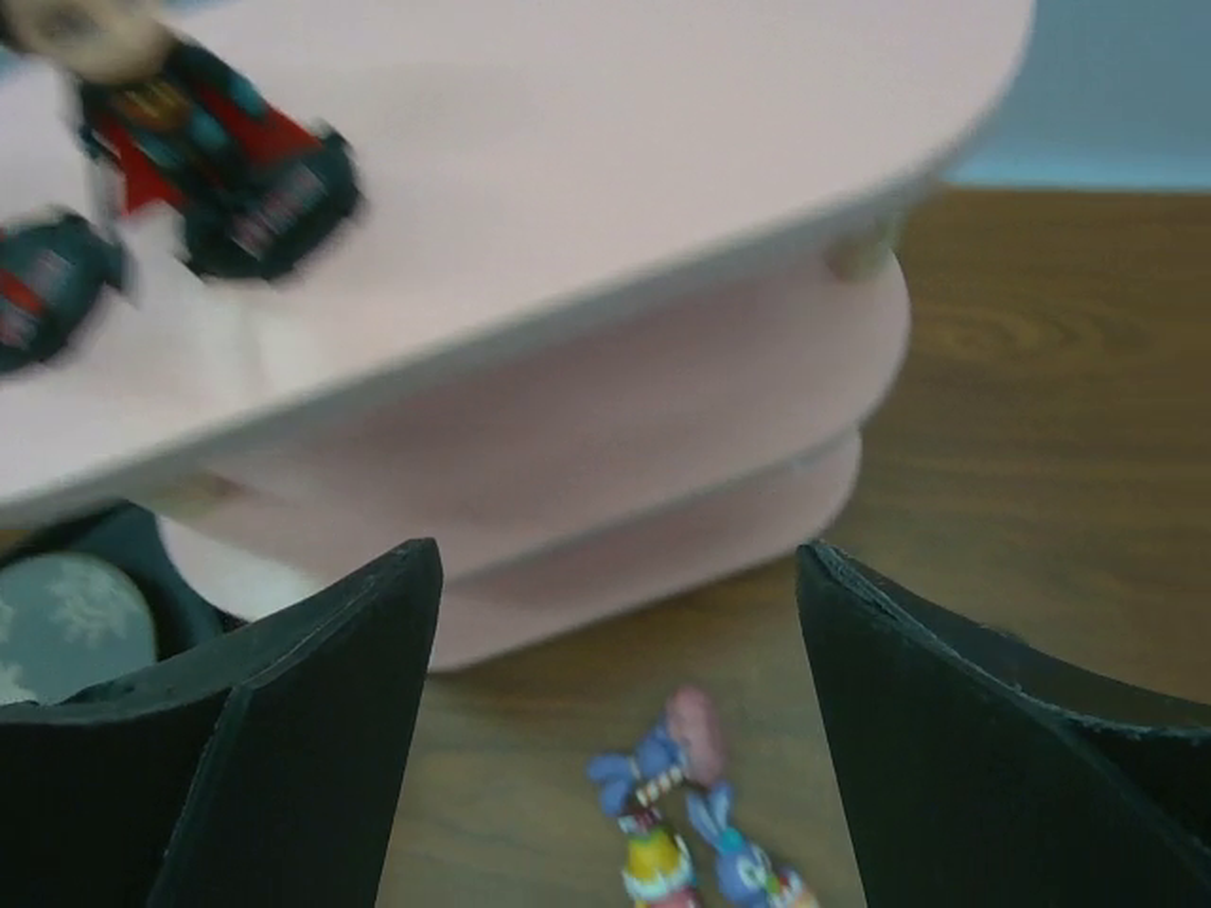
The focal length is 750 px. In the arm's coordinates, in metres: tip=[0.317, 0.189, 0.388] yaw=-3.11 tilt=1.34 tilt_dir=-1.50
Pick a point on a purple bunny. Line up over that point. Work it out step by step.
Purple bunny: at (750, 880)
Going straight down, the gripper lands at: (703, 737)
Gap right in the image ≈ 0.022 m
Gap up in the image ≈ -0.075 m
Image right, in the arm's axes = (cos(yaw), sin(yaw)) = (cos(-3.11), sin(-3.11)) = (-1.000, -0.032)
Image up, in the arm's axes = (-sin(yaw), cos(yaw)) = (0.032, -1.000)
Move = gap right × image right + gap up × image up = 0.022 × (-1.000, -0.032) + (-0.075) × (0.032, -1.000) = (-0.024, 0.074) m
New position = tip + move = (0.317, 0.189) + (-0.024, 0.074) = (0.293, 0.263) m
Distance to move = √((-0.024)² + 0.074²) = 0.078 m
Already lined up (within 0.02 m)? 0.078 ≥ 0.02, so no
